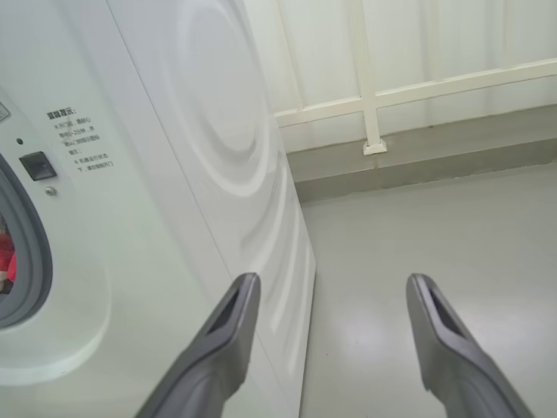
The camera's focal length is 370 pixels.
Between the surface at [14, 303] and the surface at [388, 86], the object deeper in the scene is the surface at [388, 86].
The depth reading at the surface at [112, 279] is 362mm.
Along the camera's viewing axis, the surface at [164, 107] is 336mm out.
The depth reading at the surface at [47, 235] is 374mm.
